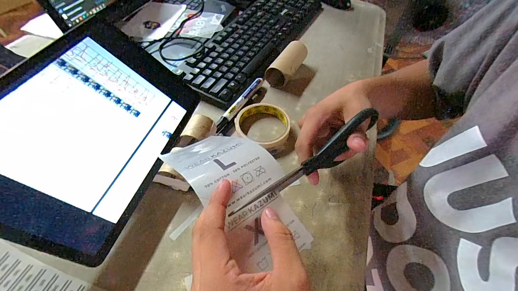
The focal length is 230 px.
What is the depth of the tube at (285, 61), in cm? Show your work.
Edge pixels: (304, 43), (269, 84)
Real size parallel to the image plane ≈ 10.3 cm
Size in pixels = √((304 - 269)² + (84 - 43)²) = 54 px
Depth = focal length · real size / size in pixels = 230 · 10.3 / 54 = 43.9 cm
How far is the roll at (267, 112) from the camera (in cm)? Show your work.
Edge pixels: (234, 126), (290, 126)
Real size parallel to the image plane ≈ 8.9 cm
Size in pixels = 290 - 234 = 56 px
Depth = focal length · real size / size in pixels = 230 · 8.9 / 56 = 36.6 cm
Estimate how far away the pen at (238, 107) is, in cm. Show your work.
Edge pixels: (263, 79), (215, 132)
Real size parallel to the image plane ≈ 12.3 cm
Size in pixels = √((263 - 215)² + (132 - 79)²) = 72 px
Depth = focal length · real size / size in pixels = 230 · 12.3 / 72 = 39.3 cm
